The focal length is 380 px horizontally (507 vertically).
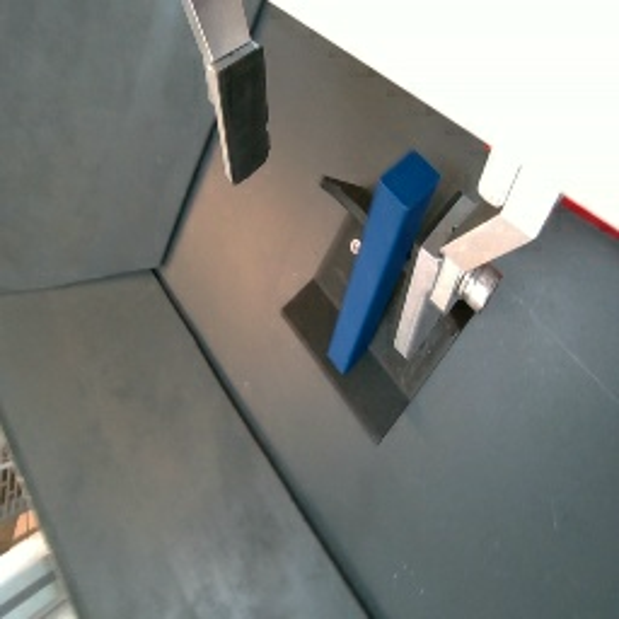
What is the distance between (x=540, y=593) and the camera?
283 millimetres

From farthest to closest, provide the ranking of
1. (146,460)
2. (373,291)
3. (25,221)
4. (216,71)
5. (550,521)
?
(25,221) → (146,460) → (550,521) → (373,291) → (216,71)

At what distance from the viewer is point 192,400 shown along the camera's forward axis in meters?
0.420

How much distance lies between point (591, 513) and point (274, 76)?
37.2cm

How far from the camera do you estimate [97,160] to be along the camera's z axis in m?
0.406

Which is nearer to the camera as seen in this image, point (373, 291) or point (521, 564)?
point (373, 291)

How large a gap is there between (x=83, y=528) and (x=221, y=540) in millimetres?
140

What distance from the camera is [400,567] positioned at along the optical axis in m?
0.341

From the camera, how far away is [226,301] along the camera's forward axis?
42.2cm

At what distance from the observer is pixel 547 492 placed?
27.4 cm

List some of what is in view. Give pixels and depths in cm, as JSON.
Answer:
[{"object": "fixture", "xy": [380, 412], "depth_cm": 30.9}]

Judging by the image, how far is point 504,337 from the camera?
0.919 ft

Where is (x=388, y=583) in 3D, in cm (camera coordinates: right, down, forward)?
(8.0, 19.2, 34.9)

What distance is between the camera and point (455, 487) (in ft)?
1.013

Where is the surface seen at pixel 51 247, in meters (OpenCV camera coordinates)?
(-0.299, -0.055, 0.446)

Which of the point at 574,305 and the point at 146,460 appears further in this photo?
the point at 146,460

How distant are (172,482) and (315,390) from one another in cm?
16.7

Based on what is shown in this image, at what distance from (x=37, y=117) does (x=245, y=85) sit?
0.354 m
